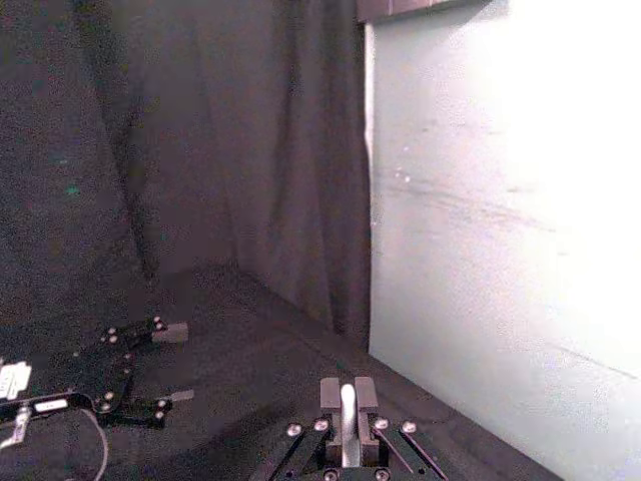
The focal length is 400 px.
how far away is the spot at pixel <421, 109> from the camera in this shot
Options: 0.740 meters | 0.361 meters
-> 0.740 meters
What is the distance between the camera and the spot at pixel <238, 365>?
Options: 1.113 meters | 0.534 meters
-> 0.534 meters
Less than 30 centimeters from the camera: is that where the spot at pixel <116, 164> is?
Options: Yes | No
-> No
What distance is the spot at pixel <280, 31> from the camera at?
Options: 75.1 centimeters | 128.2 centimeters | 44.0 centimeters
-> 75.1 centimeters
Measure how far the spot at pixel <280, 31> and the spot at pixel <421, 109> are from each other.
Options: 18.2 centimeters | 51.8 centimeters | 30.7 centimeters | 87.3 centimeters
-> 30.7 centimeters
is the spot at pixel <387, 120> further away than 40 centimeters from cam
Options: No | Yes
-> Yes
